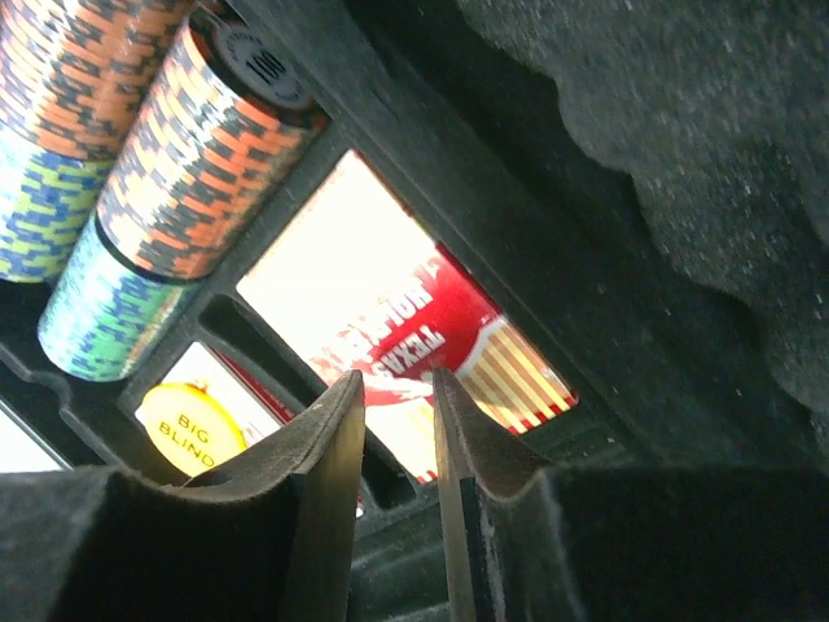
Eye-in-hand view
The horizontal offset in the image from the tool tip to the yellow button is 8.6 cm left.
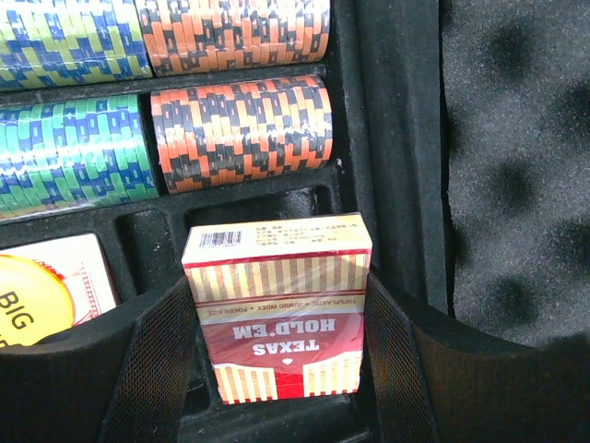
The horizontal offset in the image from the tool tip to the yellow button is 9.5 cm left.
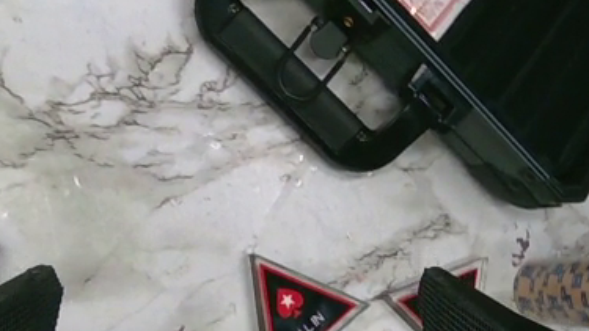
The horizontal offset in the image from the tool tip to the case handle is 0.9 cm left.
